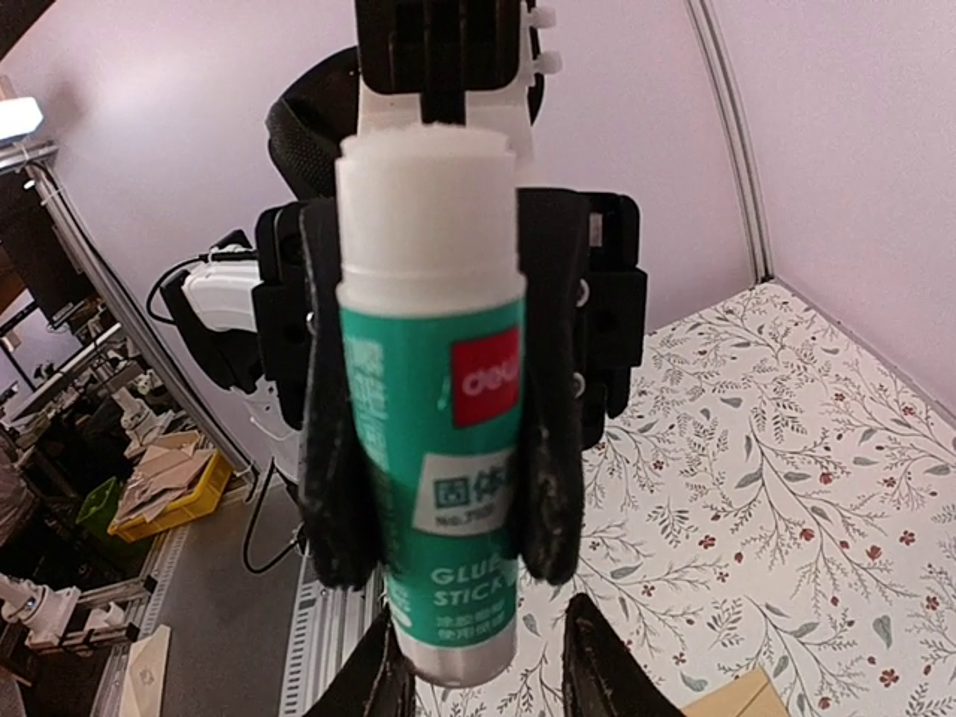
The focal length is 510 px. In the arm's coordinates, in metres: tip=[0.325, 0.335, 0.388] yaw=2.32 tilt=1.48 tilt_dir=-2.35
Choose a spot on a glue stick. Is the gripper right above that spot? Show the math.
Glue stick: at (433, 283)
Where the gripper would land: (486, 616)
Gap right in the image: about 0.025 m, after correcting for the viewing angle (in raw pixels, the point is left of the landing spot)
Gap up in the image: about -0.011 m, after correcting for the viewing angle (in raw pixels, the point is above the landing spot)
Image right, in the arm's axes = (cos(yaw), sin(yaw)) = (cos(2.32), sin(2.32)) = (-0.681, 0.732)
Image up, in the arm's axes = (-sin(yaw), cos(yaw)) = (-0.732, -0.681)
Move = gap right * image right + gap up * image up = 0.025 * (-0.681, 0.732) + (-0.011) * (-0.732, -0.681) = (-0.009, 0.026) m
New position = tip + move = (0.325, 0.335) + (-0.009, 0.026) = (0.316, 0.361) m
Length of the move = sqrt((-0.009)^2 + 0.026^2) = 0.028 m
Lined up (within 0.02 m)? 0.028 >= 0.02, so no
